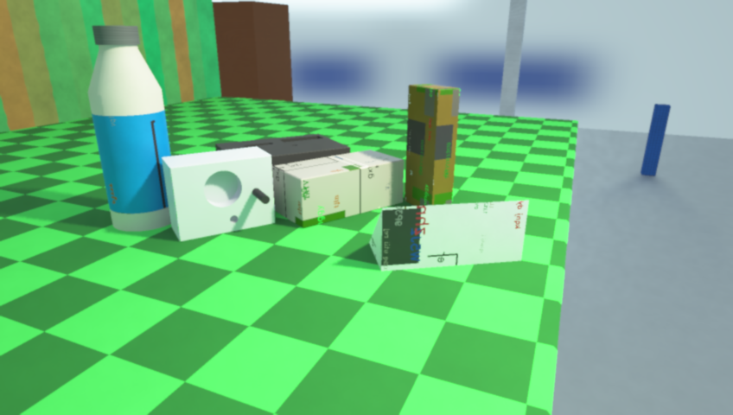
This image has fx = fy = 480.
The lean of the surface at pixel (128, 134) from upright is 0 degrees.
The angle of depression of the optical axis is 20 degrees.
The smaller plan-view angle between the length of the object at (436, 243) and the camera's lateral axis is 10 degrees.
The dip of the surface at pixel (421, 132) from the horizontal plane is 90 degrees.
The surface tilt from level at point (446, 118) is 90 degrees.
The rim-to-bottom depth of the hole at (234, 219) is 0.2 inches.
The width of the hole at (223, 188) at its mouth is 1.1 inches.
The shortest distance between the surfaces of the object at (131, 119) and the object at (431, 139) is 7.9 inches.
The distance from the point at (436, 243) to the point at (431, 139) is 4.5 inches.
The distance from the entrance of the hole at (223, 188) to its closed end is 0.4 inches.
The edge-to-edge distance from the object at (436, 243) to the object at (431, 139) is 1.9 inches.
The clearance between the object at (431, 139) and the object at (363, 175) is 0.2 inches.
